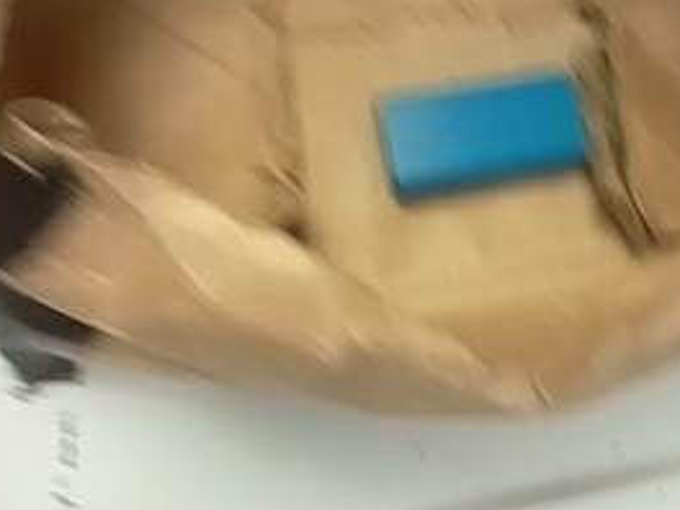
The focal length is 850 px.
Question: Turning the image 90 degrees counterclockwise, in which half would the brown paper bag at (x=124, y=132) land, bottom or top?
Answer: bottom

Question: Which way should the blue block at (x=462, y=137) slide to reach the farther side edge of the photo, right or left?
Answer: left

